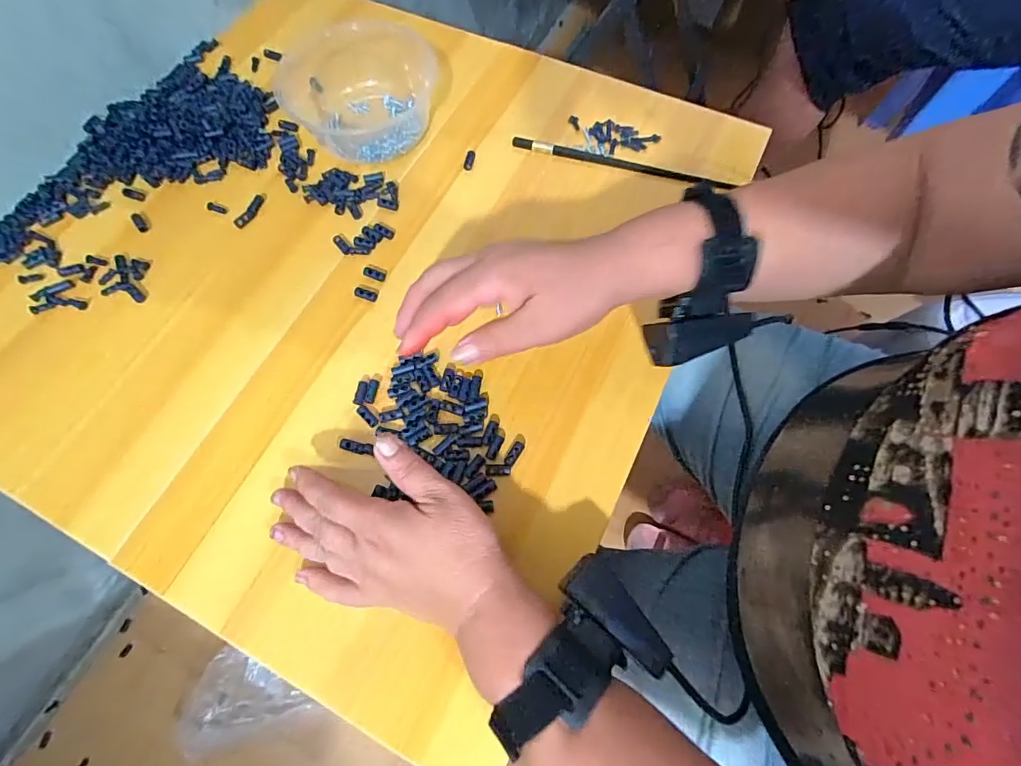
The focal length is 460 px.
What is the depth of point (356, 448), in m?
0.341
